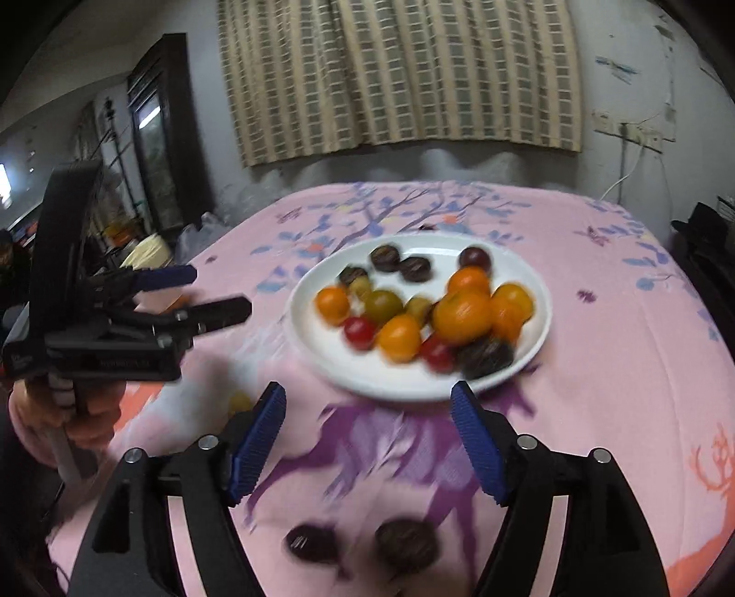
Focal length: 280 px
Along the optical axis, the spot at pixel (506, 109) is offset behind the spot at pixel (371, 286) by 15.3 inches.
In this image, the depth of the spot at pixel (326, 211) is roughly 22.1 inches.
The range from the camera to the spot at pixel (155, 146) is 41.8 inches.
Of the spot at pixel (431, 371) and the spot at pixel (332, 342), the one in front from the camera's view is the spot at pixel (431, 371).
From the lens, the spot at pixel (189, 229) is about 42.3 inches away.
